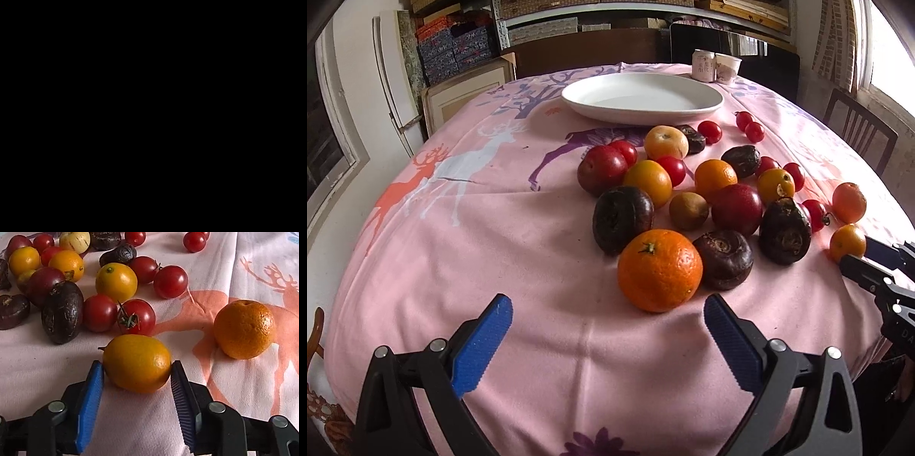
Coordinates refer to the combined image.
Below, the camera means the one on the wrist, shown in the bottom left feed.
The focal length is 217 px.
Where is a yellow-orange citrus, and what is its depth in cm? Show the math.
Location: (137, 363)
Opposite edges: (102, 358), (170, 369)
Span in the image = √((170 − 102)² + (369 − 358)²) = 69 px
Actual span ≈ 3.8 cm
Distance from the camera = focal length × actual span / span in the image = 217 × 3.8 / 69 = 12.0 cm
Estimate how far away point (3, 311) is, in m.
0.16
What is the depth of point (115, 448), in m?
0.10
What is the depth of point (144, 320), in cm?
15.3
